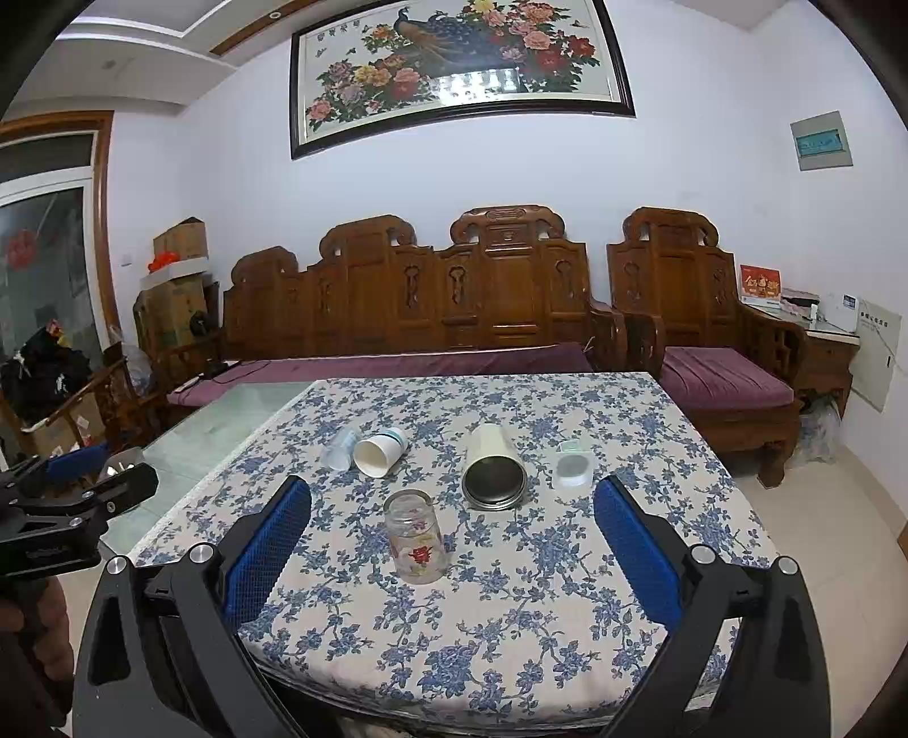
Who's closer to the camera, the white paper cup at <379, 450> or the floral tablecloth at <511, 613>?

the floral tablecloth

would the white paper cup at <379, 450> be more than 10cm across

no

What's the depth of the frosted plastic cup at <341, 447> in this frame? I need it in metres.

about 0.579m

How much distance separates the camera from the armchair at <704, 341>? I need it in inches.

about 52.2in

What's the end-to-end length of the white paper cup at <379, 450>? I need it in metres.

about 0.102m

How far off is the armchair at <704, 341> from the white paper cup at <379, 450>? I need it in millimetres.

about 1547mm

